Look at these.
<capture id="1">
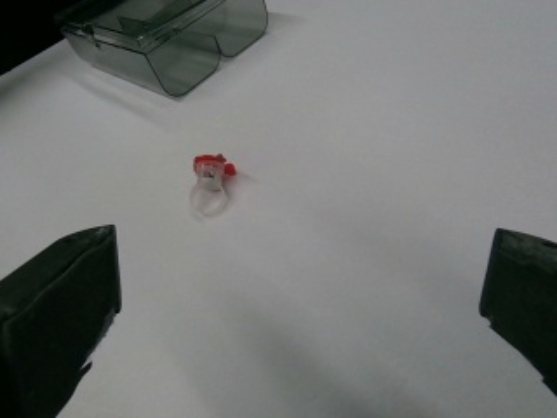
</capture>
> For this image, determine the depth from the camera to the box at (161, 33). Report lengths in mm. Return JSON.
{"estimate_mm": 269}
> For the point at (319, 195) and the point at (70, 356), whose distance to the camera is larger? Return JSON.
{"estimate": "point at (319, 195)"}
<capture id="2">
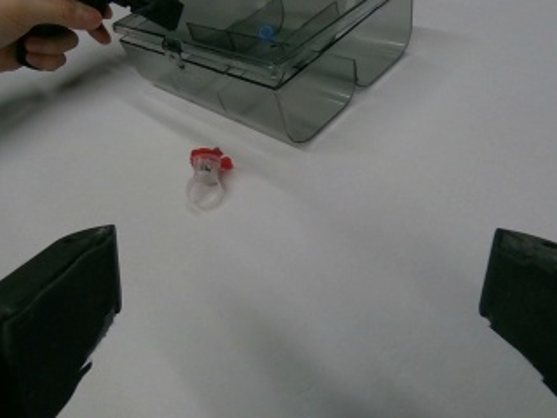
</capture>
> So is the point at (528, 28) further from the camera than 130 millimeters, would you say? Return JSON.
{"estimate": true}
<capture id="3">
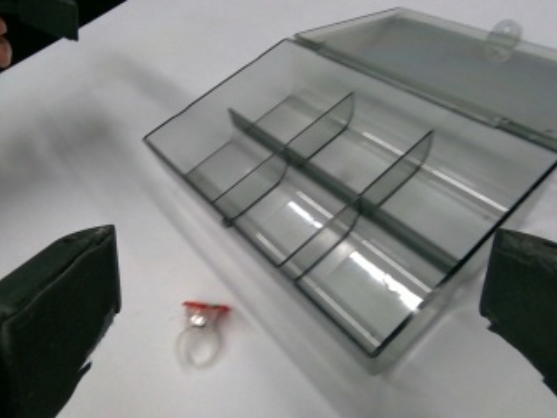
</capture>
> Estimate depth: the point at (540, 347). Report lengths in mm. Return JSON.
{"estimate_mm": 72}
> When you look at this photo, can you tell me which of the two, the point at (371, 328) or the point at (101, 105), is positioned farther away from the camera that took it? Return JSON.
{"estimate": "point at (101, 105)"}
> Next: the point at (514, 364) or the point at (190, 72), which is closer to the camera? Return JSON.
{"estimate": "point at (514, 364)"}
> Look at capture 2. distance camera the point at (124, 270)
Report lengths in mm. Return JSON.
{"estimate_mm": 198}
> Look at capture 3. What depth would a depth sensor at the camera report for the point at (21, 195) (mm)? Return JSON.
{"estimate_mm": 298}
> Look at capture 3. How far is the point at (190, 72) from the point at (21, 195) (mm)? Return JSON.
{"estimate_mm": 181}
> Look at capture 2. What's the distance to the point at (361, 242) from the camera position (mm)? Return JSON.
{"estimate_mm": 173}
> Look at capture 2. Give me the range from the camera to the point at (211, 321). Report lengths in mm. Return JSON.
{"estimate_mm": 166}
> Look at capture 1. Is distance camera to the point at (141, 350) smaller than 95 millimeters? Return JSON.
{"estimate": false}
